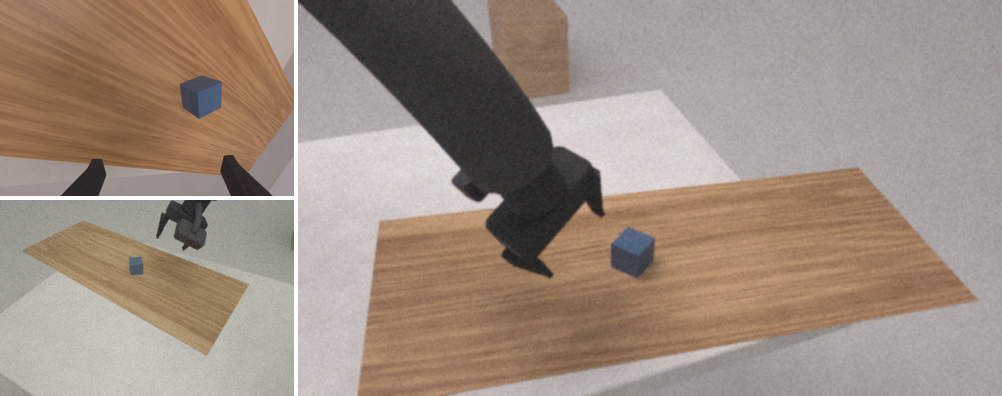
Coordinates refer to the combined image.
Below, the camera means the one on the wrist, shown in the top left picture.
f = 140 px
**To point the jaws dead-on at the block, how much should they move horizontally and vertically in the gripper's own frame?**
right: 0.045 metres, up: 0.011 metres

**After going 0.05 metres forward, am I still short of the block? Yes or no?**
yes

